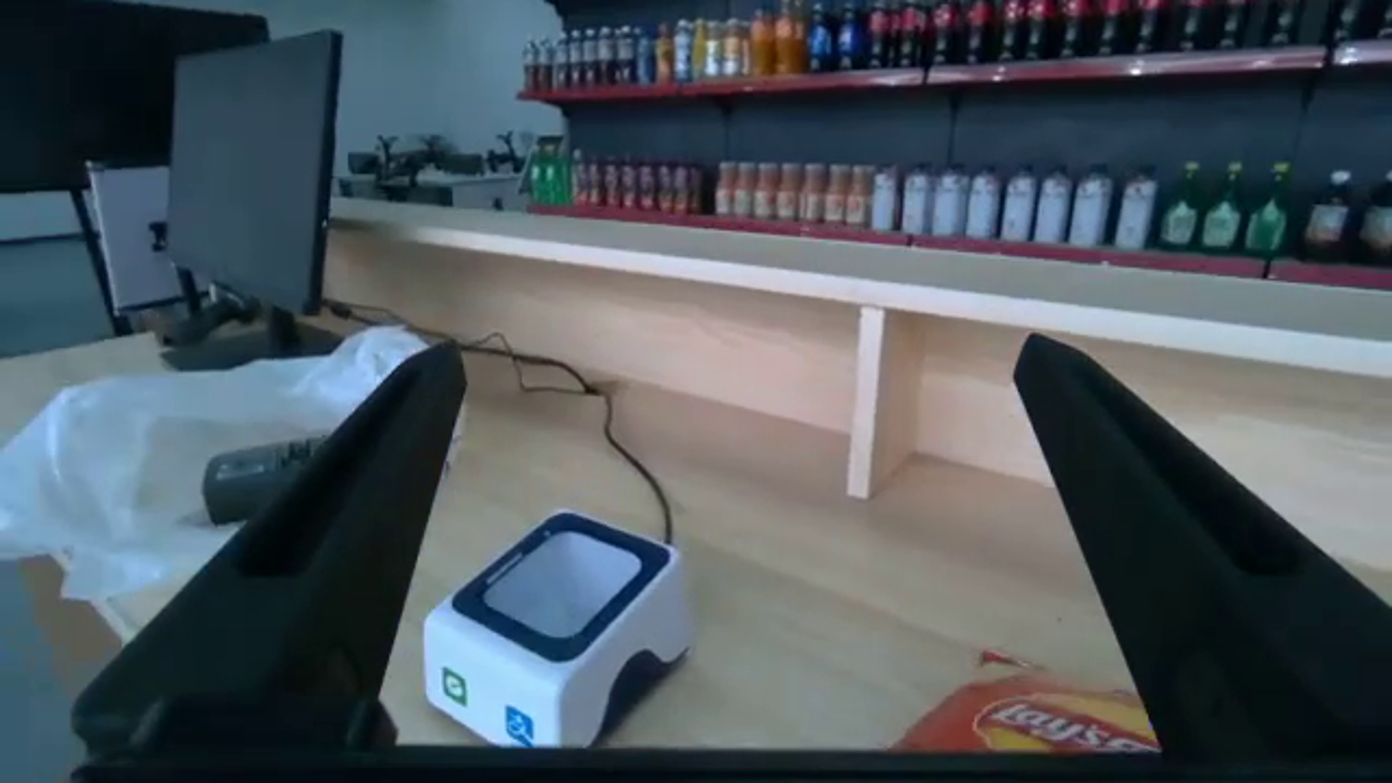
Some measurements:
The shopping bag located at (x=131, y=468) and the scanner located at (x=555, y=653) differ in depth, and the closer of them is the scanner.
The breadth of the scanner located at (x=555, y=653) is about 14 centimeters.
